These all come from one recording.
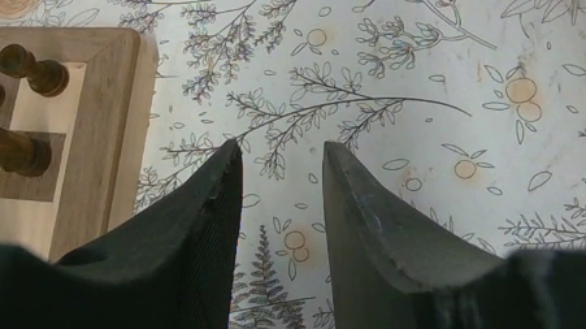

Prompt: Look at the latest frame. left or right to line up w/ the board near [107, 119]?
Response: left

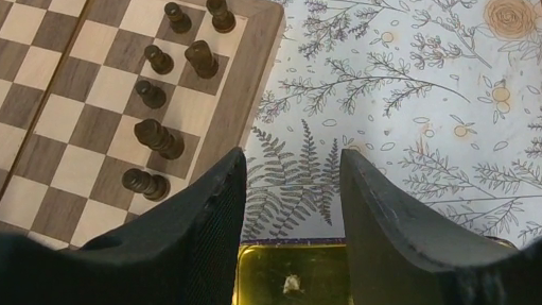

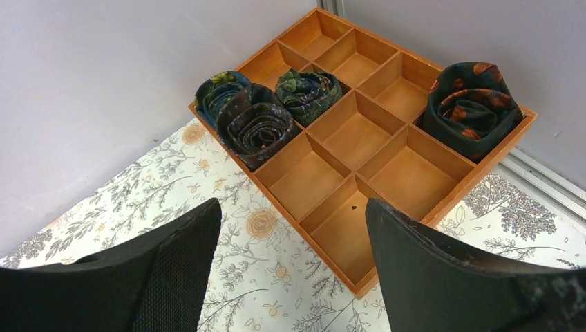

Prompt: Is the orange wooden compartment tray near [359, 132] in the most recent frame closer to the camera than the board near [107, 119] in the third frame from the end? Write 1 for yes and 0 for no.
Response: 0

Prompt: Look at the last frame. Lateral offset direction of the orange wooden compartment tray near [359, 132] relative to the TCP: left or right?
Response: right

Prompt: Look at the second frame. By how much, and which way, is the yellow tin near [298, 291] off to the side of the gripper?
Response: 0.2 centimeters right

